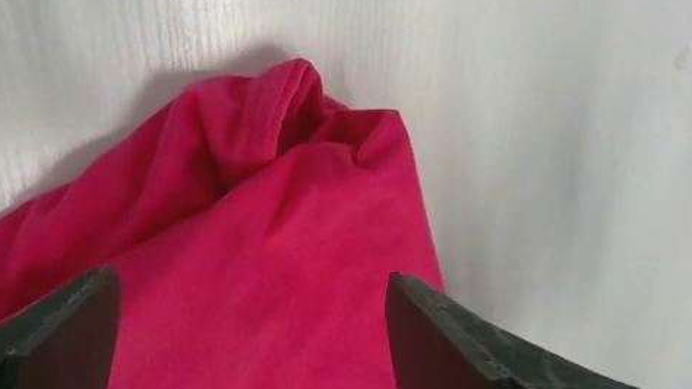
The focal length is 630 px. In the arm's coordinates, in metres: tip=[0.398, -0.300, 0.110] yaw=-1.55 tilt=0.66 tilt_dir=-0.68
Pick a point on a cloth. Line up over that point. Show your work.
Cloth: pixel (246, 208)
Spot straight below the gripper: (160, 191)
Gap right in the picture ≈ 0.025 m
Gap up in the picture ≈ -0.006 m
Picture right, in the arm's axes = (cos(yaw), sin(yaw)) = (cos(-1.55), sin(-1.55)) = (0.021, -1.000)
Picture up, in the arm's axes = (-sin(yaw), cos(yaw)) = (1.000, 0.021)
Move = gap right * picture right + gap up * picture up = 0.025 * (0.021, -1.000) + (-0.006) * (1.000, 0.021) = (-0.005, -0.025) m
New position = tip + move = (0.398, -0.300) + (-0.005, -0.025) = (0.393, -0.325) m
Length of the move = sqrt((-0.005)^2 + (-0.025)^2) = 0.025 m
Lined up before moving (within 0.02 m)? 0.025 >= 0.02, so no
